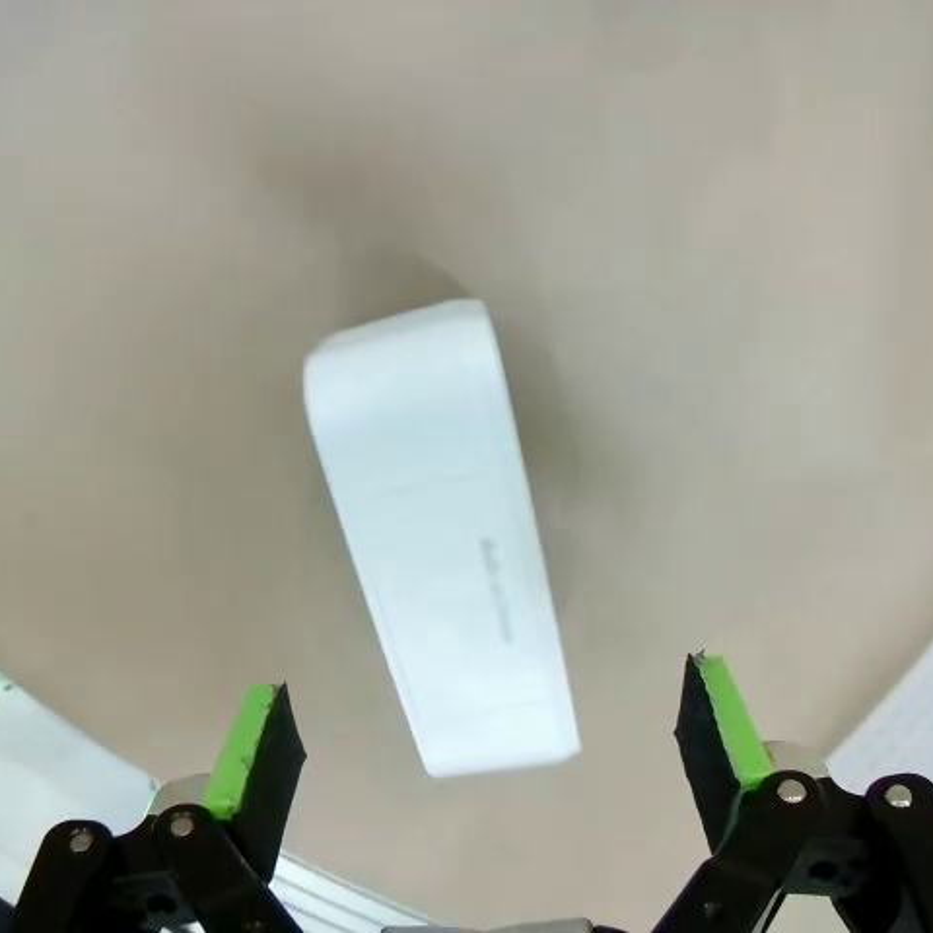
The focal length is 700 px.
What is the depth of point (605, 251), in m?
0.22
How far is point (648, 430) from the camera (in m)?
0.24
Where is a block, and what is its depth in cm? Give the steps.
Location: (438, 525)
Edges: (353, 565), (536, 525)
Size in the image = √((536 - 353)² + (565 - 525)²) = 187 px
Real size ≈ 4.6 cm
Depth = focal length × real size / size in the image = 700 × 4.6 / 187 = 17.2 cm
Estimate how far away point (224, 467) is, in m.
0.24
